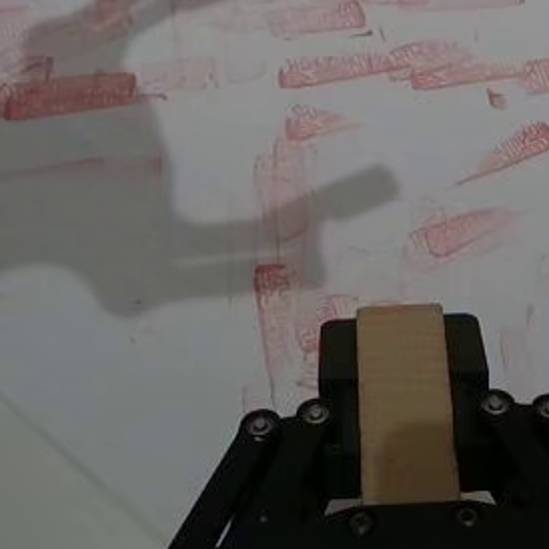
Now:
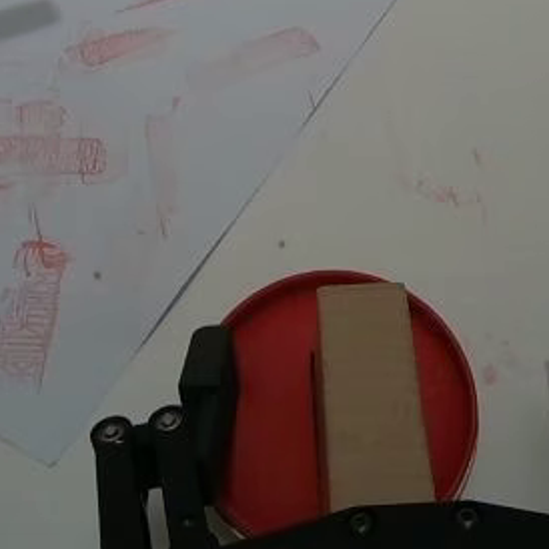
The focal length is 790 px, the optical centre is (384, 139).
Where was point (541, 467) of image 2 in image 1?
out of view
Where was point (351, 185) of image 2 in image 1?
out of view
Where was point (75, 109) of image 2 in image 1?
hidden
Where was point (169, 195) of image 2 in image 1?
hidden
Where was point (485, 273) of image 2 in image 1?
out of view
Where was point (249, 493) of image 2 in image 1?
out of view
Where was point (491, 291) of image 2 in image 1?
out of view
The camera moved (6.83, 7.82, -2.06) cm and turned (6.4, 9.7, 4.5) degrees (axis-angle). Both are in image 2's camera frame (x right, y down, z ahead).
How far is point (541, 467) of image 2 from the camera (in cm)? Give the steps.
In image 1: out of view, so can't triangulate
Estimated depth: about 18.2 cm
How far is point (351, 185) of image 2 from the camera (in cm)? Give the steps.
In image 1: out of view, so can't triangulate
Estimated depth: about 22.1 cm
